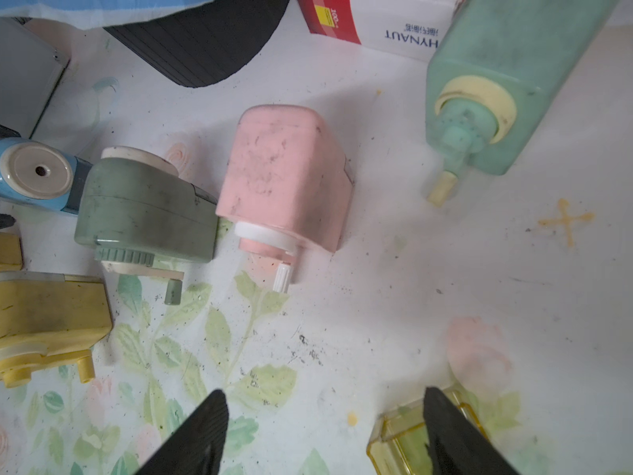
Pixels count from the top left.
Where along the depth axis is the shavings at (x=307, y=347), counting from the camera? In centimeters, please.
19.4 cm.
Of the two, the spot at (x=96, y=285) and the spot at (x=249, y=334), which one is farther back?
The spot at (x=96, y=285).
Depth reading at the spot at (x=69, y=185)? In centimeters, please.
28.1 cm.
